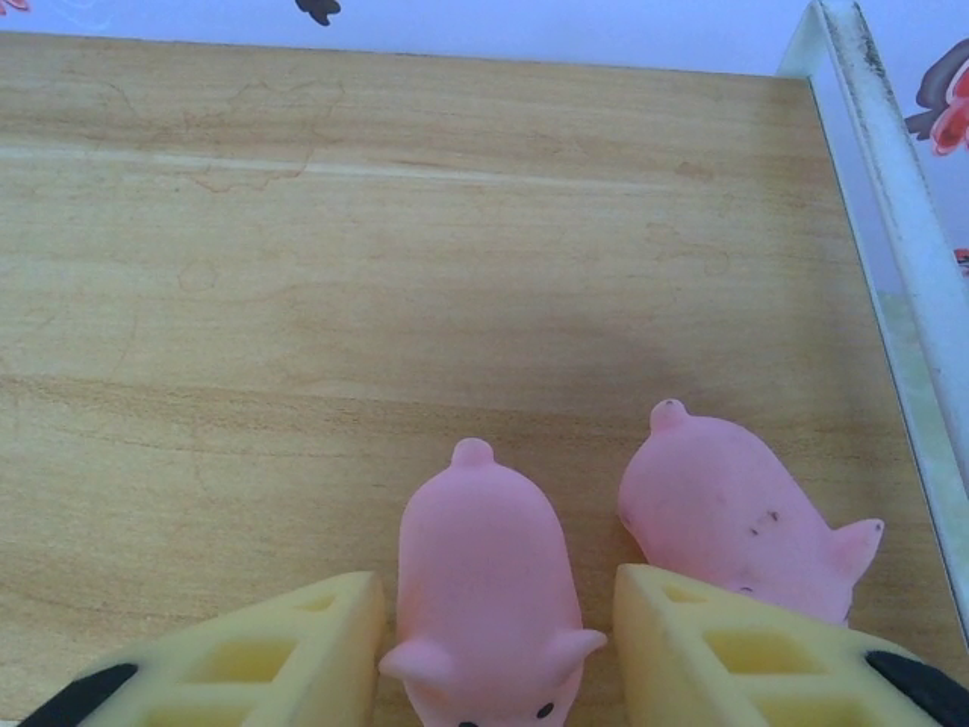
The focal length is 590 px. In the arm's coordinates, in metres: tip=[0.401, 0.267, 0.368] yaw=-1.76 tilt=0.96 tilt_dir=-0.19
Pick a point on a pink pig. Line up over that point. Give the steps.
Pink pig: at (492, 647)
Where the gripper would land: (499, 595)
Error right in the picture: about -0.001 m
Error up in the picture: about -0.007 m
Picture right, in the arm's axes = (cos(yaw), sin(yaw)) = (cos(-1.76), sin(-1.76)) = (-0.188, -0.982)
Picture up, in the arm's axes = (-sin(yaw), cos(yaw)) = (0.982, -0.188)
Move = error right * picture right + error up * picture up = -0.001 * (-0.188, -0.982) + (-0.007) * (0.982, -0.188) = (-0.007, 0.002) m
Target = tip + move = (0.401, 0.267) + (-0.007, 0.002) = (0.394, 0.269) m
Distance to move = sqrt((-0.007)^2 + 0.002^2) = 0.007 m
Lined up to begin with (within 0.02 m)? 0.007 < 0.02, so yes
